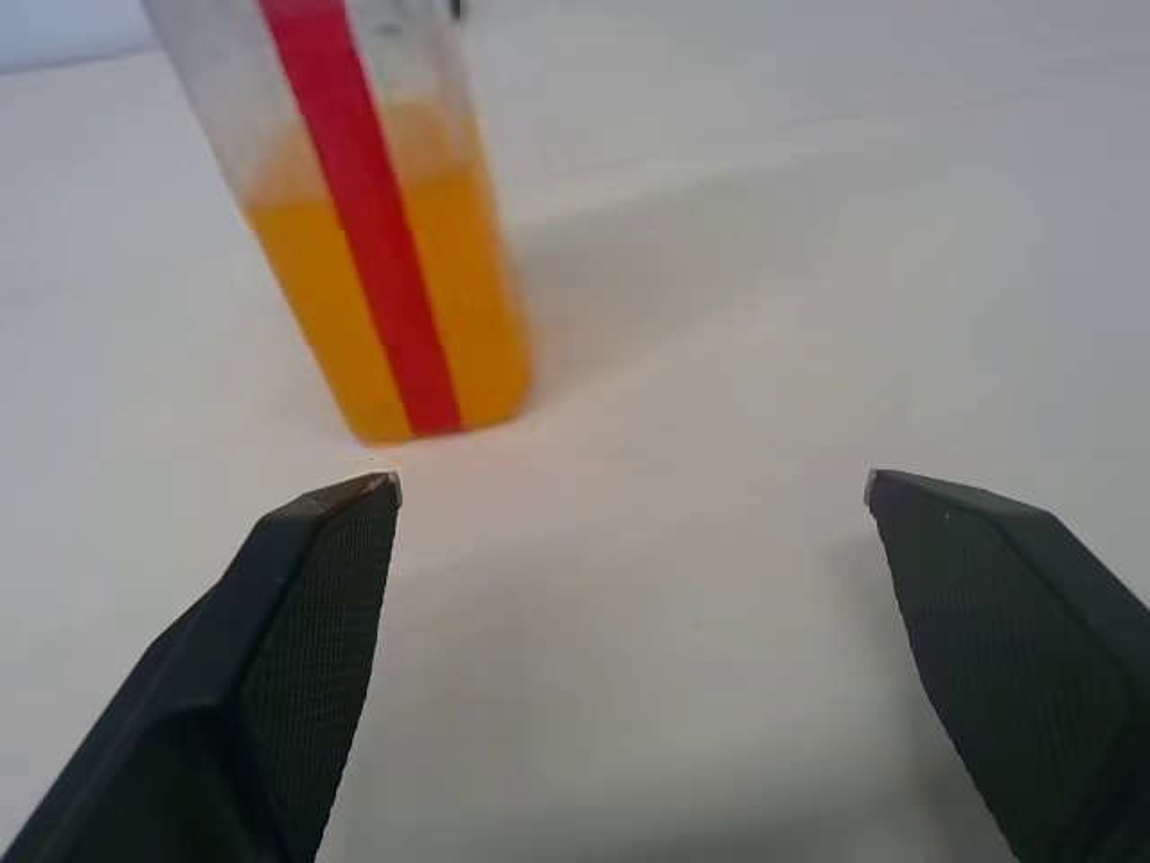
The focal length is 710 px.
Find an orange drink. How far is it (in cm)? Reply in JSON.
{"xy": [394, 297], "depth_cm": 13.4}
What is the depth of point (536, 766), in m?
0.094
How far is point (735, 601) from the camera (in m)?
0.111
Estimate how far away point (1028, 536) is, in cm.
7.2
